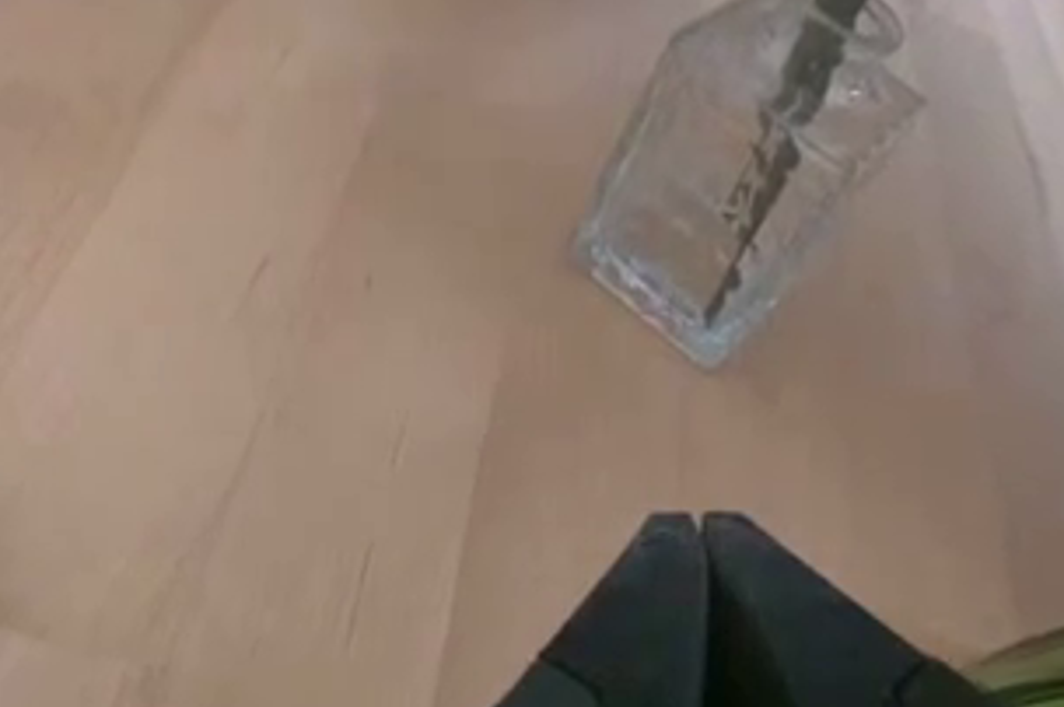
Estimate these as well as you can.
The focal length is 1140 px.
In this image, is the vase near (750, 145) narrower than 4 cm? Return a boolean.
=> false
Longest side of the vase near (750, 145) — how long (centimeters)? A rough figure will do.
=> 8
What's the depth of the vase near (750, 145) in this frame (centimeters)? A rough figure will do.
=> 25
